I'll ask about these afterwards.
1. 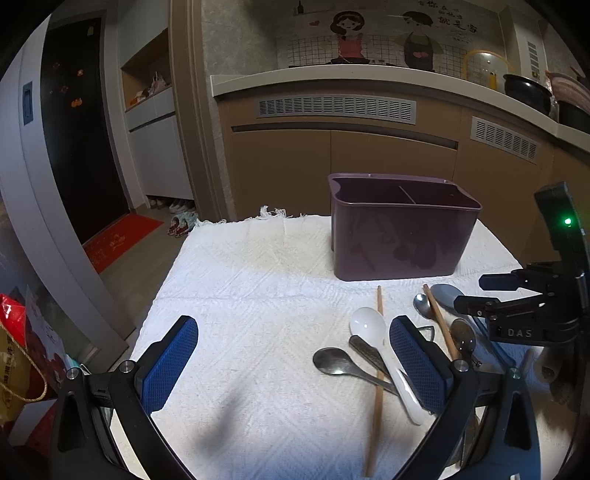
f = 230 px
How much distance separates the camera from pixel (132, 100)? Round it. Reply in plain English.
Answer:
About 1.3 m.
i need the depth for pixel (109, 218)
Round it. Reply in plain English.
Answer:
The camera is 1.6 m from pixel (109, 218).
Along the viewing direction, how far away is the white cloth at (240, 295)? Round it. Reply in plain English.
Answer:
Depth: 0.3 m.
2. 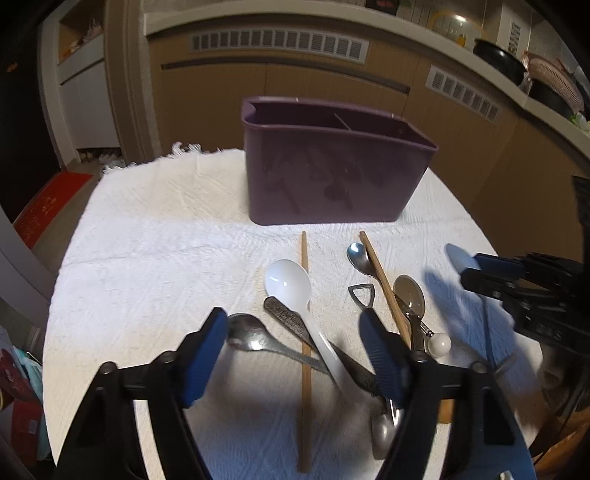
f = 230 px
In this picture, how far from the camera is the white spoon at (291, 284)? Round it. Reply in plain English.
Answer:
I'd estimate 0.2 m.
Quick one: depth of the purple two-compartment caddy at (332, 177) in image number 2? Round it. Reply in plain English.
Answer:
Maybe 0.2 m.
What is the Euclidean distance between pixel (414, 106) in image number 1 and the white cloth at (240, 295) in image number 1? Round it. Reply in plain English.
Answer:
0.7 m
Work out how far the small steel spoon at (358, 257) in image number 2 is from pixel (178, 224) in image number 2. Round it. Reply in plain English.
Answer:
Just about 0.2 m.
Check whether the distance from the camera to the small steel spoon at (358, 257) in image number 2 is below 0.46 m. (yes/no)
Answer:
Yes.
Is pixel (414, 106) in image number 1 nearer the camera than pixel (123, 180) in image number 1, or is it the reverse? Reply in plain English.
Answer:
I'd say pixel (414, 106) in image number 1.
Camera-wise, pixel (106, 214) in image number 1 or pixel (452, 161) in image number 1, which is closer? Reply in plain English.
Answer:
pixel (452, 161) in image number 1
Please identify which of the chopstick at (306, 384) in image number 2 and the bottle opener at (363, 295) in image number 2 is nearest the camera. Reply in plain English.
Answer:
The chopstick is nearer.
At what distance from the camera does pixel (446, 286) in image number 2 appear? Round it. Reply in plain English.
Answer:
Depth: 0.2 m.
